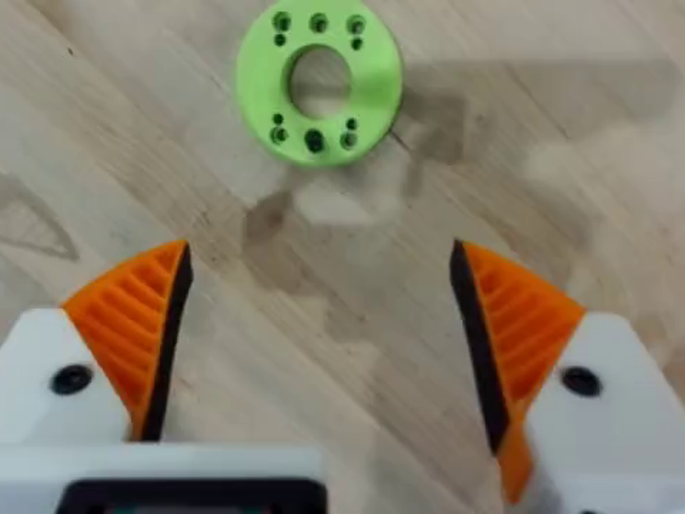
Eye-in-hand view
How far is the point at (440, 224) from me, looking through this camera? Give it in m.
The point at (440, 224) sits about 0.309 metres away.

From where this photo was taken, how far away is the flat green disc @ (320, 83)? Give it in m.
Its depth is about 0.289 metres.

Tell me how far into the scene the point at (216, 153) sits, measured from the camera. Give it in m.
Roughly 0.307 metres.

